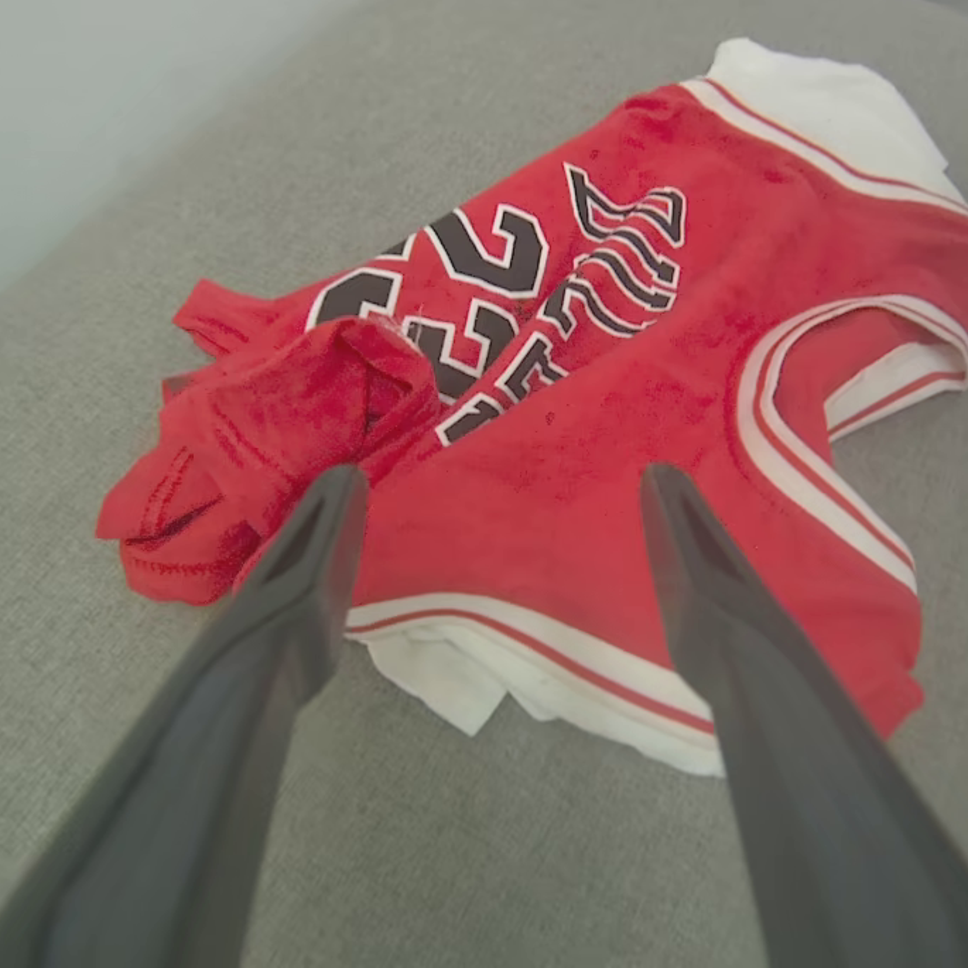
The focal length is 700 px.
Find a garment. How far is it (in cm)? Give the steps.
Position in the image: (693, 298)
Opposite edges: (181, 310), (853, 429)
Size in the image = √((853 - 181)² + (429 - 310)²) = 682 px
Real size ≈ 26.6 cm
Depth = focal length × real size / size in the image = 700 × 26.6 / 682 = 27.3 cm
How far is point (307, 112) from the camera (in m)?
0.39
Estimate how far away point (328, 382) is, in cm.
22.6
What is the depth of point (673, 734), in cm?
20.3
